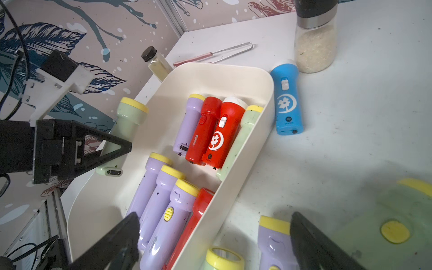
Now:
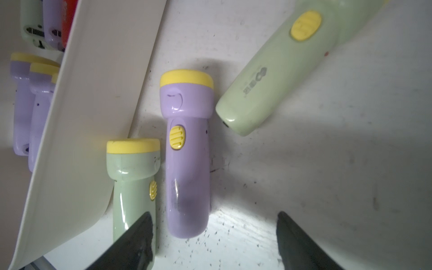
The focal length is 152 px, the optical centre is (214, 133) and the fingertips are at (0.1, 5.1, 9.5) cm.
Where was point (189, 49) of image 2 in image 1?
[275, 188]
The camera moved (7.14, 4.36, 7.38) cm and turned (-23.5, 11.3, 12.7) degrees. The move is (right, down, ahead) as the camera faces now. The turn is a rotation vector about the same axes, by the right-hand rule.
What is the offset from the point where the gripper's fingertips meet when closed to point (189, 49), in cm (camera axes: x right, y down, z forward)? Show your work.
In image 1: (275, 188)
Lens distortion: small, but non-square pixels can throw off triangulation
Estimated depth ≈ 16.0 cm
Right of the camera ≈ -2.7 cm
Down from the camera ≈ -8.2 cm
Offset = (right, down, depth) − fingertips = (-2.7, -8.2, 16.0) − (0.1, 5.1, 9.5) = (-2.8, -13.3, 6.5) cm
If I closed now, would that point be between the fingertips? no
